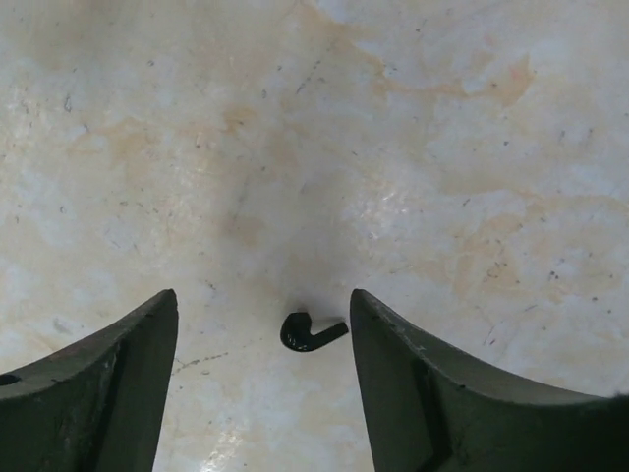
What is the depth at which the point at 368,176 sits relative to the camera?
0.19m

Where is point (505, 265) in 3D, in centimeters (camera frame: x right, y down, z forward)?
(8.7, 1.4, 20.2)

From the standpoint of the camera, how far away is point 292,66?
17.3 cm

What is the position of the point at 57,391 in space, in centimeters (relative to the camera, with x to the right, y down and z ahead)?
(-3.9, 2.4, 6.1)

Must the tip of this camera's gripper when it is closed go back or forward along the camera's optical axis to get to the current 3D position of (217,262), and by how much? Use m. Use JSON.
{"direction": "forward", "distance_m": 0.045}

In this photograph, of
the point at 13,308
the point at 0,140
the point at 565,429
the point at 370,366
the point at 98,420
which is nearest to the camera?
the point at 565,429

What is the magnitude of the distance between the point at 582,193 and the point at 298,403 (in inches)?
6.44

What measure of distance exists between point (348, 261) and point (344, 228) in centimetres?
1.5

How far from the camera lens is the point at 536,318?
0.21 m

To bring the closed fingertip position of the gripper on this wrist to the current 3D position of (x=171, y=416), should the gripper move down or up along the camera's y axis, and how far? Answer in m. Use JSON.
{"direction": "down", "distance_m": 0.073}

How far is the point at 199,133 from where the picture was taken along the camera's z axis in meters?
0.18

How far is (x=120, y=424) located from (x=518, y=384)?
0.254ft

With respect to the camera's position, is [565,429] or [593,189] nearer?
[565,429]

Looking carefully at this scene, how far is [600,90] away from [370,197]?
0.334ft

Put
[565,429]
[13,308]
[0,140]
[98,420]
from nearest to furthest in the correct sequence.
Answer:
[565,429]
[98,420]
[0,140]
[13,308]

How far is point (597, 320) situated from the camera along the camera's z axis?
212 mm

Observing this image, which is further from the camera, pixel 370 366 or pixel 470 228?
pixel 470 228

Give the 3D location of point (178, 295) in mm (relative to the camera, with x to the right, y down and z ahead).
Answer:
(-65, 28, 196)

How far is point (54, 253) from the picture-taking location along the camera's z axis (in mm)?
187

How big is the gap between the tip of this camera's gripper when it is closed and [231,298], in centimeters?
5.6

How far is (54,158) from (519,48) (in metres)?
0.20

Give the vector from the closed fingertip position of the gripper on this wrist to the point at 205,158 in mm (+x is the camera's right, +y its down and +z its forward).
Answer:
(-29, -55, 33)

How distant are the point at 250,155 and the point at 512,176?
113 mm

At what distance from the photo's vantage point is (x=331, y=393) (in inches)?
8.49

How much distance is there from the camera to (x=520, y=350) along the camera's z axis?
21.4 centimetres

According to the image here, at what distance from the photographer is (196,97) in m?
0.17

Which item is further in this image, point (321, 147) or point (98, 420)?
point (321, 147)
